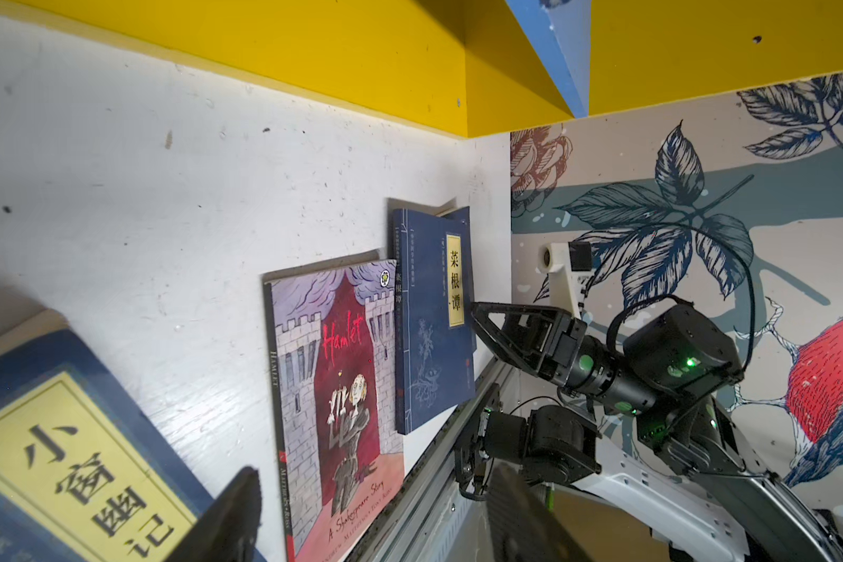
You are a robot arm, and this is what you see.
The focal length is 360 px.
Distance the end effector must still advance to come level with the whole Hamlet book at (331, 307)?
=> 15 centimetres
In order to align with the whole Hamlet book at (331, 307), should the arm translate left or right?
=> Left
Looking at this wrist-camera photo, should the end effector go up or down to be pointed right at the counter navy book at (35, 494)?
=> Down
Does the TCP fall short of the counter navy book at (35, 494) after 3.1 centimetres along its heading? (Y/N)
=> N
teleop check: sideways distance from claw to the counter navy book at (35, 494)?
=> 11 centimetres to the left
